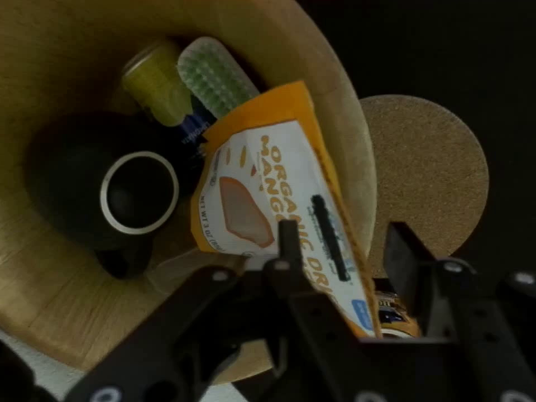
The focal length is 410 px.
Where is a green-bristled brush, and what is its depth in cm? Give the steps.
Pixel: (212, 74)
Edges: (192, 93), (235, 60)
Size in the image = sqrt((235 - 192)**2 + (93 - 60)**2) = 54 px
Real size ~ 3.9 cm
Depth = focal length * real size / size in the image = 410 * 3.9 / 54 = 29.6 cm
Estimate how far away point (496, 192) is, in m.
0.372
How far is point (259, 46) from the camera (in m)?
0.253
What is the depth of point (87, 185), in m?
0.272
